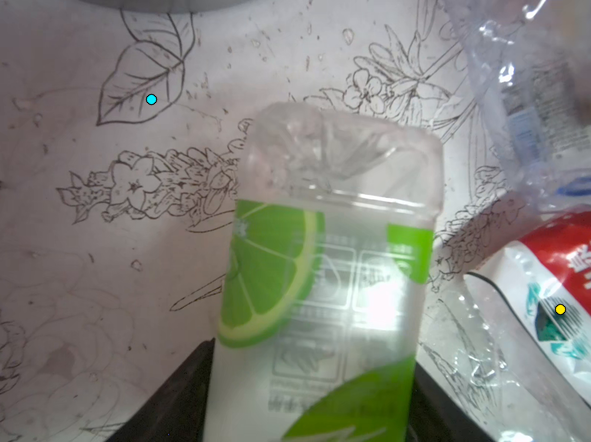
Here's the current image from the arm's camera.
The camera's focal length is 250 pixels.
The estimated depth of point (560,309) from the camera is 10.2 centimeters.
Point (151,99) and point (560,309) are 19.0 centimeters apart.
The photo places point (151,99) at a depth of 10.3 centimeters.
